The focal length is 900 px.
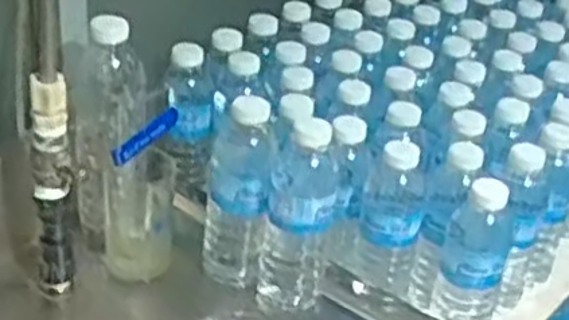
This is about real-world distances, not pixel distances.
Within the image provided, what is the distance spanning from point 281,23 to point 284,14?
24mm

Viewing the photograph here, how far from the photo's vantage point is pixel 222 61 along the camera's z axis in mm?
965

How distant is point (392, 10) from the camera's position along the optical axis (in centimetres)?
107.1

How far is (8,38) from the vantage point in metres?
0.82

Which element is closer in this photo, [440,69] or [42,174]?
[42,174]

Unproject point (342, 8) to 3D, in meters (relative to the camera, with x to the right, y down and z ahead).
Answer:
(0.067, -0.173, 1.045)

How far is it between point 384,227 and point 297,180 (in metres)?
0.09

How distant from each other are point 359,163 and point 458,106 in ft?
0.36

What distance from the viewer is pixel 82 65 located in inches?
32.50

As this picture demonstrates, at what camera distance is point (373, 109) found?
0.87 meters

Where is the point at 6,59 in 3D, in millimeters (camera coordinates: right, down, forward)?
(-247, -88, 827)

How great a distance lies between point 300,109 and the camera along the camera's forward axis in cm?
81.4

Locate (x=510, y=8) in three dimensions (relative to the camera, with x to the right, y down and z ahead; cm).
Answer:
(27.8, -18.6, 111.0)

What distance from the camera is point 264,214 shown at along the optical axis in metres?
0.76

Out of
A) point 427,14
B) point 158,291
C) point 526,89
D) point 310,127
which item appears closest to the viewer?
point 310,127

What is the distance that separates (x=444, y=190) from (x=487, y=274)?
0.12 meters

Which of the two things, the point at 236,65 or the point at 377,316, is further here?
the point at 236,65

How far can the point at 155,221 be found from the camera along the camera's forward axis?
0.79m

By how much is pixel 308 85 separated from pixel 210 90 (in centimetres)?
12.3

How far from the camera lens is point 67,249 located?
76.1 centimetres

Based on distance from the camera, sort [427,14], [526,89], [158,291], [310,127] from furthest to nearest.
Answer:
1. [427,14]
2. [526,89]
3. [158,291]
4. [310,127]

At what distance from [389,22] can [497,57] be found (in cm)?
12.7

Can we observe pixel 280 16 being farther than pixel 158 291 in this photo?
Yes
